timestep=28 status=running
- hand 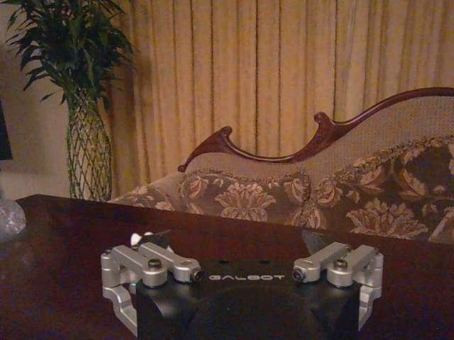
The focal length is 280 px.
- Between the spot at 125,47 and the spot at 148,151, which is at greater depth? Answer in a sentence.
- The spot at 148,151 is the more distant one.
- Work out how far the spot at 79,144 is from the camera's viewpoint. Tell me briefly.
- 1.98m or so.
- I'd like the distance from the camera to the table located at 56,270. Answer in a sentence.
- I'd estimate 0.38m.
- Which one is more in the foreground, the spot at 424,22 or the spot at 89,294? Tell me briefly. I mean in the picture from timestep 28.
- the spot at 89,294
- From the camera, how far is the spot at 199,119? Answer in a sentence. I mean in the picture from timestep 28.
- That's 2.36m.
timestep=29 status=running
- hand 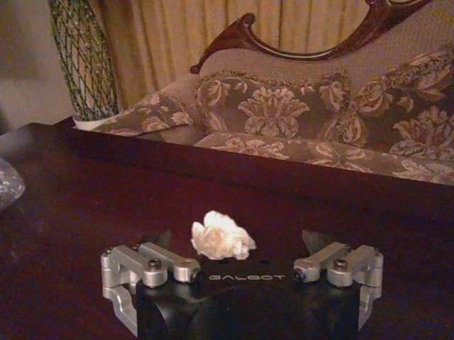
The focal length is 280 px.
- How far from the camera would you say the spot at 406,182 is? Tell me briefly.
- 0.33m, roughly.
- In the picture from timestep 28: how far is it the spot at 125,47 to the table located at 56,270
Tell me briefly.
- Roughly 1.92m in a straight line.
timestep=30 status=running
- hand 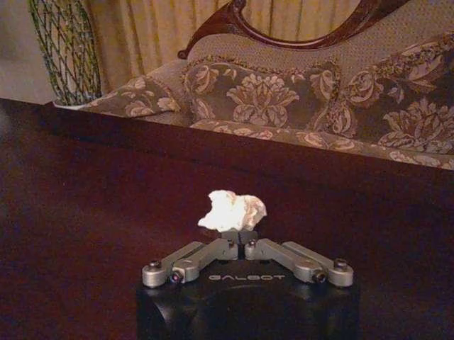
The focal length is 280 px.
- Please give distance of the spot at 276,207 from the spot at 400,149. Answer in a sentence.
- The distance is about 1.05m.
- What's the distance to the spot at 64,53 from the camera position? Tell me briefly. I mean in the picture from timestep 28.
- Depth: 1.74m.
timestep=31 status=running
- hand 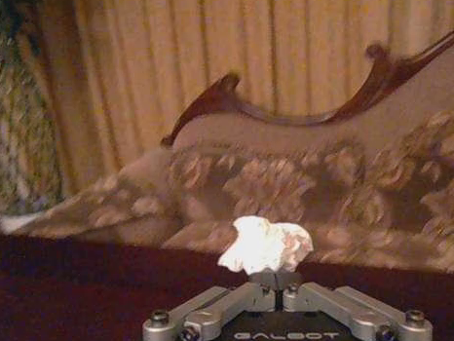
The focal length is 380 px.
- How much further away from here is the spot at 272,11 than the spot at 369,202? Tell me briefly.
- by 0.71m
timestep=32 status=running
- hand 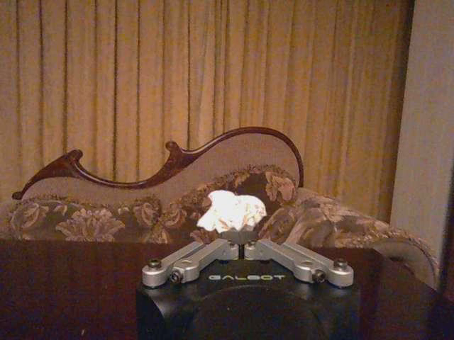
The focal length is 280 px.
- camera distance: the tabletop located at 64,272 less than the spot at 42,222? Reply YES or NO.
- YES
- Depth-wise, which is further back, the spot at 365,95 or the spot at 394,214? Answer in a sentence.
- My answer is the spot at 365,95.
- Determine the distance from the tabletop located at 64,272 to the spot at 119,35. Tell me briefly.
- 2.08m or so.
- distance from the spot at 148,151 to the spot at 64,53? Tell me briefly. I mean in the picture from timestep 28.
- Around 1.05m.
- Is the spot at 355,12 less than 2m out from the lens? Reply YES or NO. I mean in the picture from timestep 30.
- YES
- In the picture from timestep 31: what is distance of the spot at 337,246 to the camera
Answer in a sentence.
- I'd estimate 1.11m.
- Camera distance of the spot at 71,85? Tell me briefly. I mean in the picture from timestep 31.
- 2.41m, roughly.
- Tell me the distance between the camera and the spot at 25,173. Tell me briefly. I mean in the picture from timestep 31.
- Roughly 1.99m from the viewpoint.
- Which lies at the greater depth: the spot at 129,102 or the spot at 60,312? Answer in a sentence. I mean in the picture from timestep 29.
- That's the spot at 129,102.
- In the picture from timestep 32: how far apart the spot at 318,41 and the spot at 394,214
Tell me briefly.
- Looks like 1.42m.
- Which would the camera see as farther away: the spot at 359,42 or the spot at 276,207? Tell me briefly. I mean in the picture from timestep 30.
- The spot at 359,42, by depth.
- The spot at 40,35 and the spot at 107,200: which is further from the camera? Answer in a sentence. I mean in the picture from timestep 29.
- The spot at 40,35, it's more distant.
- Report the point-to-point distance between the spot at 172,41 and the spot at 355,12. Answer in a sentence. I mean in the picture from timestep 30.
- That's roughly 1.34m.
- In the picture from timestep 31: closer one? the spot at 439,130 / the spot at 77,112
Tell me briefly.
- the spot at 439,130
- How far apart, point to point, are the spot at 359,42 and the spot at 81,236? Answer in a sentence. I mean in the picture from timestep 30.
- That's roughly 1.38m.
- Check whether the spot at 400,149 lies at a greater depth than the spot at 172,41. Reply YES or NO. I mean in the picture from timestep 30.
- NO
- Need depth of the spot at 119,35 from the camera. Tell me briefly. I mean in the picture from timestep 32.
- Maybe 2.03m.
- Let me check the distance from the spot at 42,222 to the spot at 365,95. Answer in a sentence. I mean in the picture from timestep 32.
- That's roughly 2.39m.
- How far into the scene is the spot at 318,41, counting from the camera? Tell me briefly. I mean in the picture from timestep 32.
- Around 2.17m.
